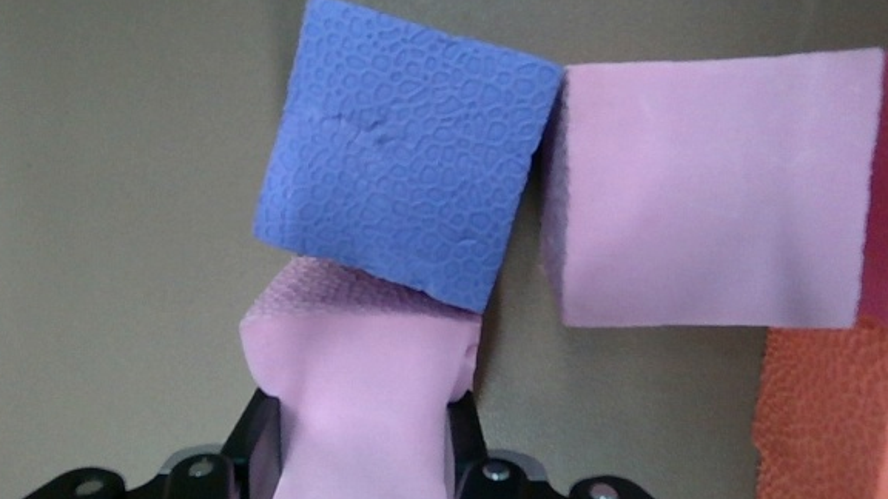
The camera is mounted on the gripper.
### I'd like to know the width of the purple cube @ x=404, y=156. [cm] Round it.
6 centimetres

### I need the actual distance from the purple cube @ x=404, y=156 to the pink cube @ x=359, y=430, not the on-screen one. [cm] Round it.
7 centimetres

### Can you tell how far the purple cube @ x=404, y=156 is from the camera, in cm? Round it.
14 centimetres

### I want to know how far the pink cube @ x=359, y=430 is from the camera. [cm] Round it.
14 centimetres

